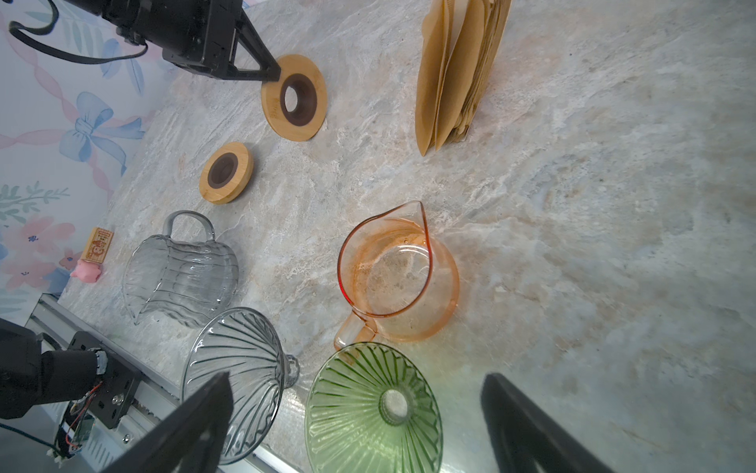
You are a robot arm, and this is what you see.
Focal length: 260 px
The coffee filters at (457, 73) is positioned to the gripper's right.
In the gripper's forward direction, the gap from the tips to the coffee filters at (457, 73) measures 22.9 cm.
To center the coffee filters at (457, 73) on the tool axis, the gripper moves 9.9 cm to the right and 10.4 cm up.
